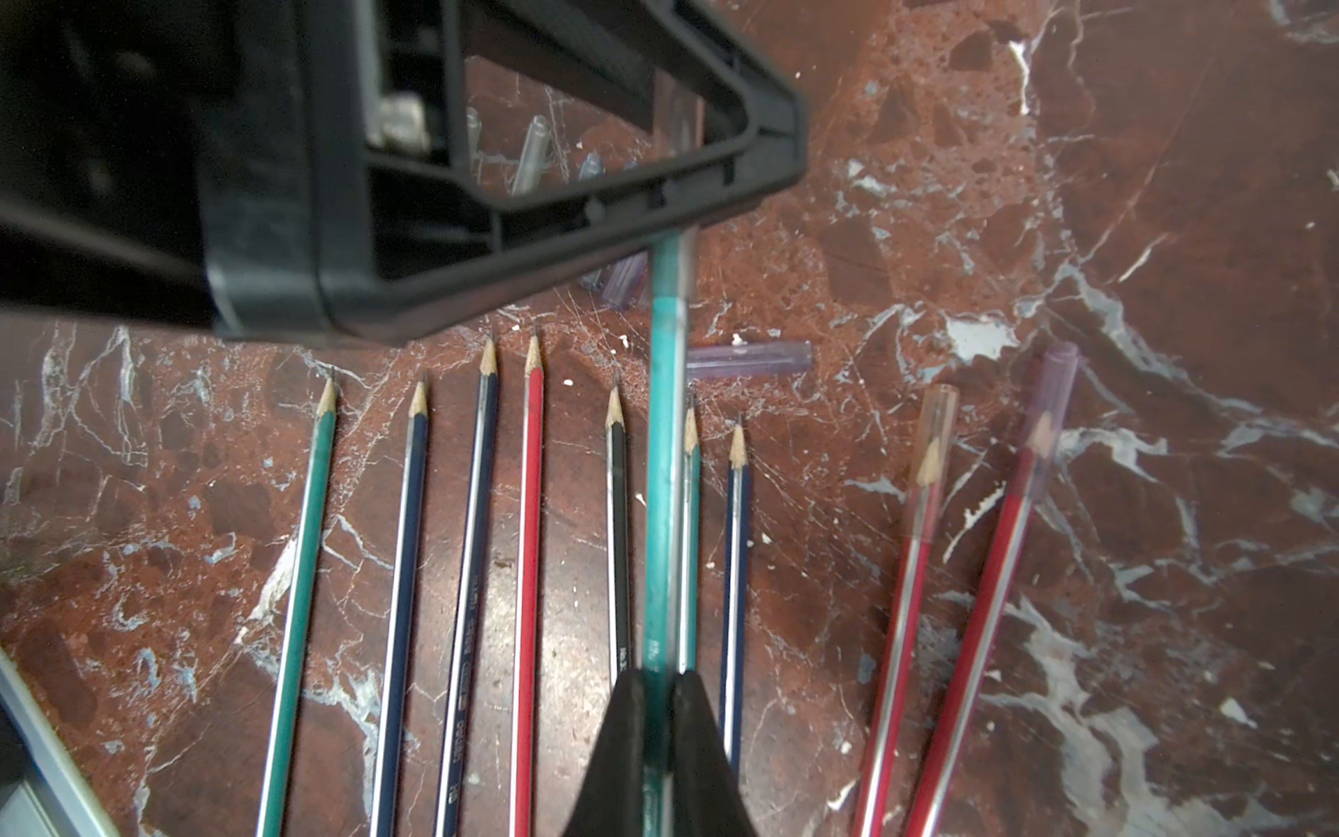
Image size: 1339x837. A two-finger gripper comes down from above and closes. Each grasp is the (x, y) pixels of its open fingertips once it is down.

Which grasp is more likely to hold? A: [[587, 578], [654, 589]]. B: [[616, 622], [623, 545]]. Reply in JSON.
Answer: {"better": "A", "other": "too_narrow"}

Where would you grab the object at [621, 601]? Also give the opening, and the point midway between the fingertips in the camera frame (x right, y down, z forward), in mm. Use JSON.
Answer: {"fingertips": [[580, 527], [659, 523]], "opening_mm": 28, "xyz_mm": [-13, 34, 166]}

